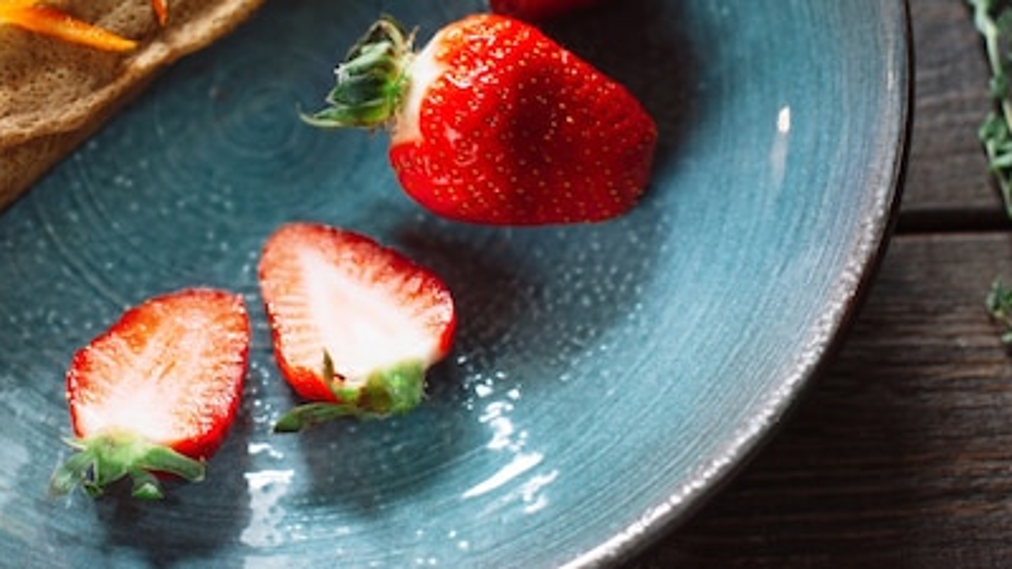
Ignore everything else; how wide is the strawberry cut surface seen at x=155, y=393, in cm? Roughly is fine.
around 3 cm

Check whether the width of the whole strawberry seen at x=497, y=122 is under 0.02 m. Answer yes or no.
no

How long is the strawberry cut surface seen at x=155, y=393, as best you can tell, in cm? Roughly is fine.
around 4 cm

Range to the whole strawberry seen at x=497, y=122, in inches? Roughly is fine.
around 16 in

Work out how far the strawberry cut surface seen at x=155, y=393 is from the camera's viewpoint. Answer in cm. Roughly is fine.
around 41 cm

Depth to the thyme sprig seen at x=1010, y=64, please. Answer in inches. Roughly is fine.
around 18 in

